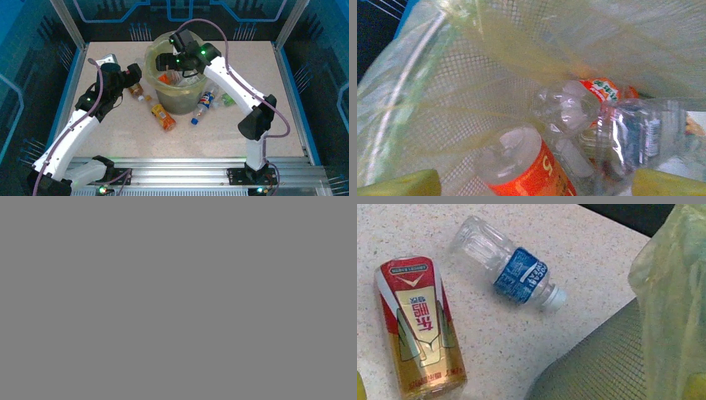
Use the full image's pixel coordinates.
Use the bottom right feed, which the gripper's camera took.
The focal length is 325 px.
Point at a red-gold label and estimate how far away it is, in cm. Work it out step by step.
Location: (419, 324)
Edge pixels: (404, 259), (435, 393)
Size in pixels = √((435 - 404)² + (393 - 259)²) = 138 px
Real size ≈ 13.7 cm
Depth = focal length · real size / size in pixels = 325 · 13.7 / 138 = 32.3 cm
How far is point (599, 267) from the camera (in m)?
0.538
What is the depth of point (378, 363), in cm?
33.5
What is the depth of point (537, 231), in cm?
52.3
